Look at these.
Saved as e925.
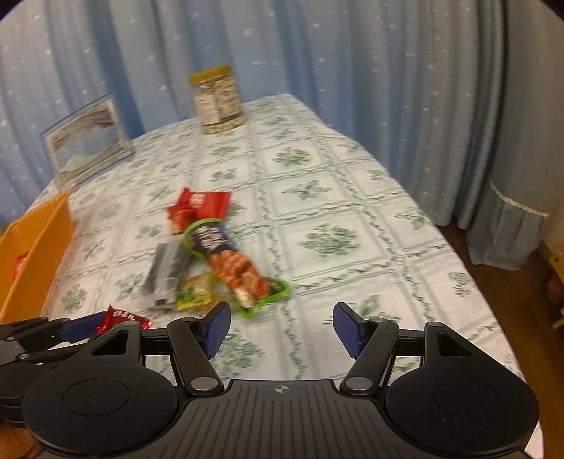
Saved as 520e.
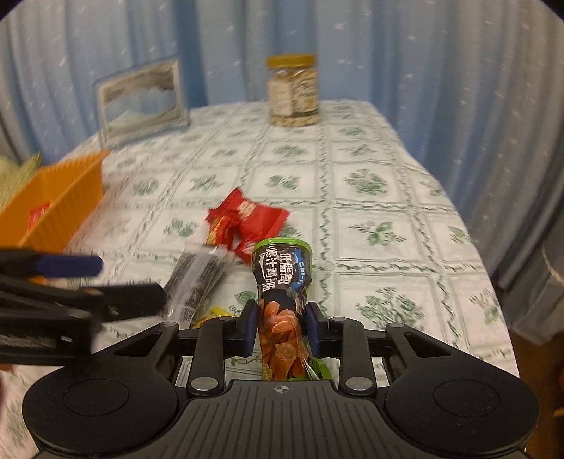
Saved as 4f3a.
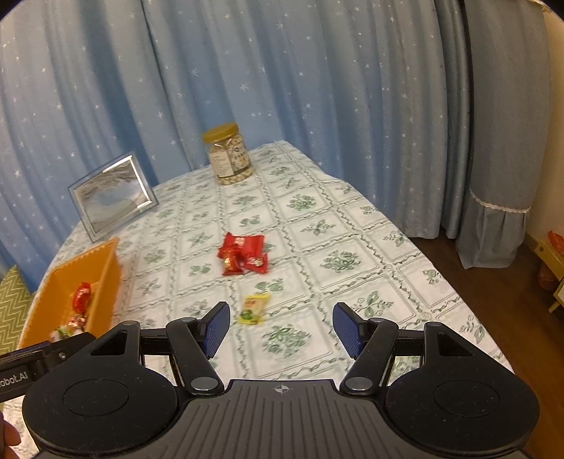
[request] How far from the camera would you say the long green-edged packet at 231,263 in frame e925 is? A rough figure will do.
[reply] About 20 centimetres.
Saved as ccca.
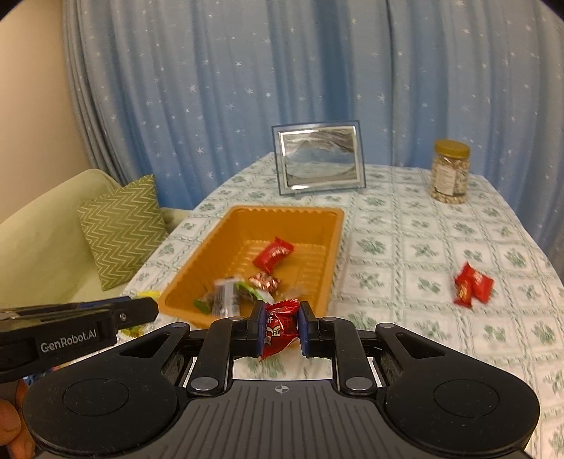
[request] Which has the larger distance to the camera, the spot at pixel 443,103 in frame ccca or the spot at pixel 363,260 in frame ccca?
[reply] The spot at pixel 443,103 in frame ccca.
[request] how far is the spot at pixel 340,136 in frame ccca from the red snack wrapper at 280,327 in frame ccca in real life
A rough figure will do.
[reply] About 57 centimetres.
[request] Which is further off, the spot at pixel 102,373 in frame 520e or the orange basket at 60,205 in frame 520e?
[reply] The orange basket at 60,205 in frame 520e.
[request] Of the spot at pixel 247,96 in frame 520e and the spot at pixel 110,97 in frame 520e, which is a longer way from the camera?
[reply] The spot at pixel 247,96 in frame 520e.
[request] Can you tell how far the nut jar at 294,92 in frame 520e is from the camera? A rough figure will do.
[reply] About 41 centimetres.
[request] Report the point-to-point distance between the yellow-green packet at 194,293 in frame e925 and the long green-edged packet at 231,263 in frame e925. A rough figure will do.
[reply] About 4 centimetres.
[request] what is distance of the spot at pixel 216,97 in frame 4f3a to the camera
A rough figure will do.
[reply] About 78 centimetres.
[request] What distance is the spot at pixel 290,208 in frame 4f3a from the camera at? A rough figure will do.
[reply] About 48 centimetres.
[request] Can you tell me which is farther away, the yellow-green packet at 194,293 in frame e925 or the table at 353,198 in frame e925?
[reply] The table.
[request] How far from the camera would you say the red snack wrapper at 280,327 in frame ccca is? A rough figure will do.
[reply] About 13 centimetres.
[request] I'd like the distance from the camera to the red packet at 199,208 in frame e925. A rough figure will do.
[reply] About 28 centimetres.
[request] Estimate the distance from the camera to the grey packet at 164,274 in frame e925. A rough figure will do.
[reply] About 21 centimetres.
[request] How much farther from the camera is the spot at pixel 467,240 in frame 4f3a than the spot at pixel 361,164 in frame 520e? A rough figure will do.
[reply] 79 centimetres.
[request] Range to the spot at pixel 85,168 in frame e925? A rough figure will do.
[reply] About 47 centimetres.
